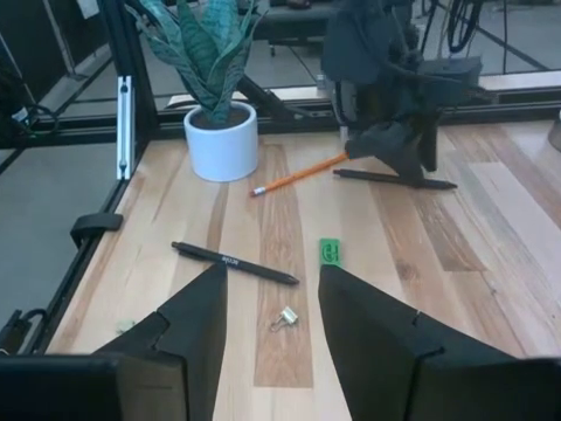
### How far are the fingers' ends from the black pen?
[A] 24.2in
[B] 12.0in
[B]

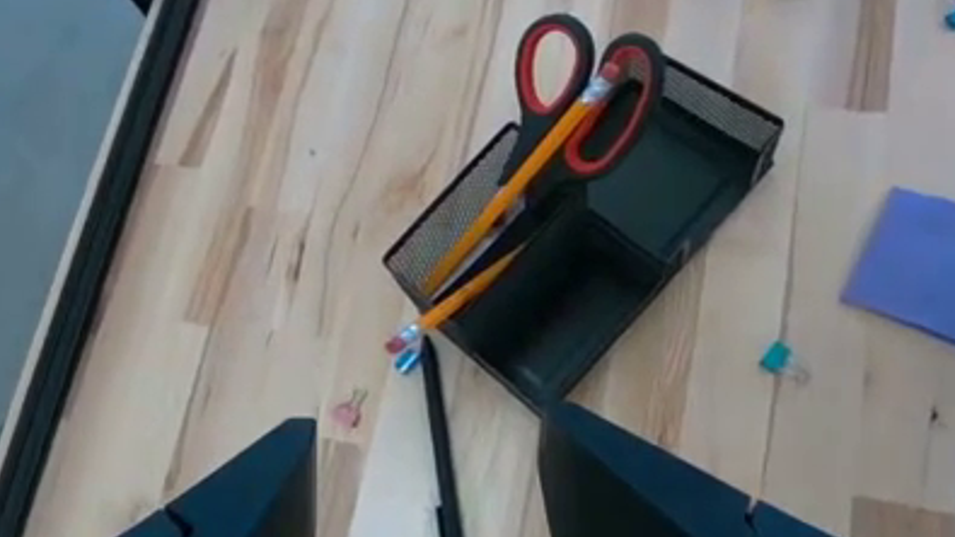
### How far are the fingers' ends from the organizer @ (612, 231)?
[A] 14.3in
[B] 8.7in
[A]

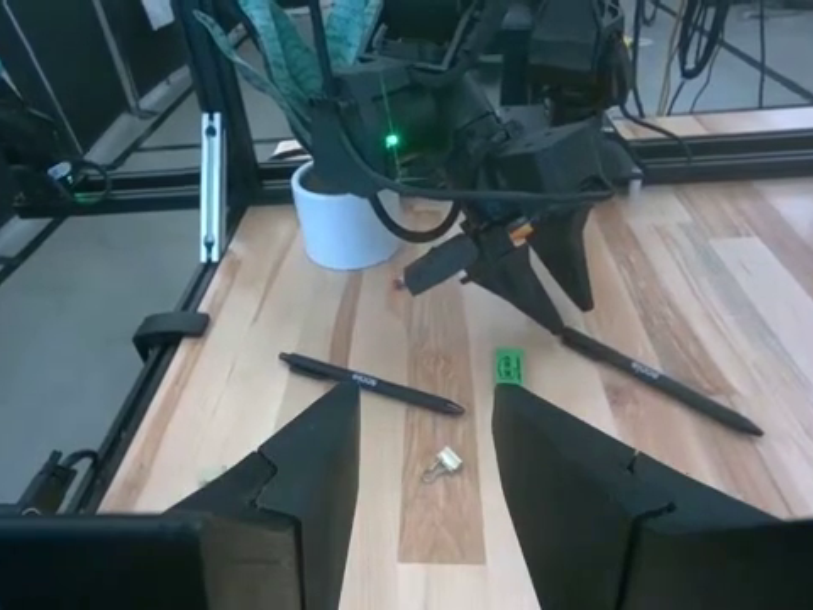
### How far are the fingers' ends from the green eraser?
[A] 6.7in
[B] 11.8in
[B]

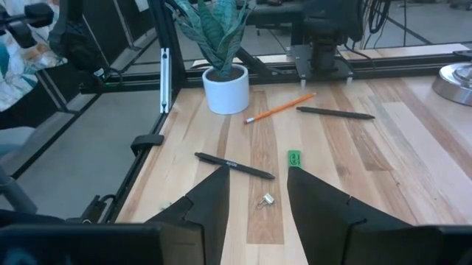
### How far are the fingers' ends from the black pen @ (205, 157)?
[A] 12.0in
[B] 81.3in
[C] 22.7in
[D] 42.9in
[A]

